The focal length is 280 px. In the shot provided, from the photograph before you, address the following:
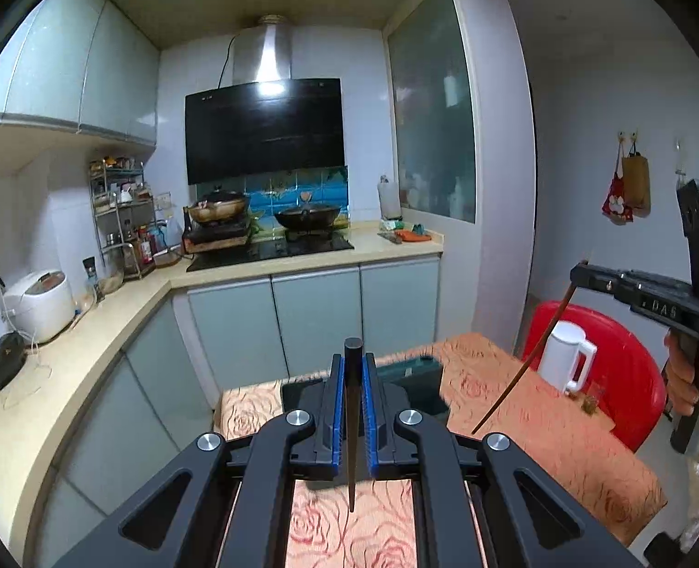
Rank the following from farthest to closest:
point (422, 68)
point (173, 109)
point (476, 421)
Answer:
point (173, 109), point (422, 68), point (476, 421)

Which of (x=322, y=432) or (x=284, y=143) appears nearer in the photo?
(x=322, y=432)

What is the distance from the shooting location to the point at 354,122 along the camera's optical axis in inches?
57.97

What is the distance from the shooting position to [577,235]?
1.622 m

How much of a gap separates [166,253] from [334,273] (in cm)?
84.5

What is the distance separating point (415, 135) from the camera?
1303 mm

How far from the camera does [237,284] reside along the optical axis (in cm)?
107.1

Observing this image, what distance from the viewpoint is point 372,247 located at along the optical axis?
49.00 inches

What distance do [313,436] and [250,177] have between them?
1.610 meters

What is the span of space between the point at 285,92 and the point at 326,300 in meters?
1.107

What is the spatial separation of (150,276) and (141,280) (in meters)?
0.057

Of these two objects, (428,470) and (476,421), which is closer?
(428,470)

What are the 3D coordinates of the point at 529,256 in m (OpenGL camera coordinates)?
(0.773, 0.125, -1.037)

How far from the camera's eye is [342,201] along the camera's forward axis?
1.616m

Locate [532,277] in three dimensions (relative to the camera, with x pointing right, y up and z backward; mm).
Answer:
(1648, 72, -2180)

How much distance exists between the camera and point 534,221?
988mm

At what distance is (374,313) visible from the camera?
1.263m
